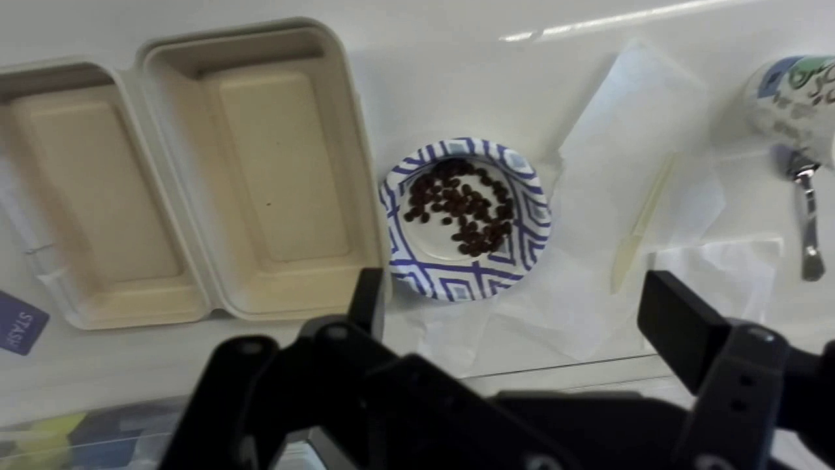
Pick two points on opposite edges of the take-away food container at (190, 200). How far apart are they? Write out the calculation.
Physical size ≈ 22.7 cm
Opposite edges: (166, 39), (205, 313)
Size in pixels = √((205 - 166)² + (313 - 39)²) = 277 px
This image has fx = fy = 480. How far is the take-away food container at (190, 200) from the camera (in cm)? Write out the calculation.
Distance = focal length × physical size / size in pixels = 480 × 22.7 / 277 = 39.3 cm
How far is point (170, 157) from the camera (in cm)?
36.8
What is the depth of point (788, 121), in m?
0.343
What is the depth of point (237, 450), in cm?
7.9
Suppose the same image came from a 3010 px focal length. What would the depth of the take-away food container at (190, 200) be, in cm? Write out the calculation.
Distance = focal length × physical size / size in pixels = 3010 × 22.7 / 277 = 246.7 cm
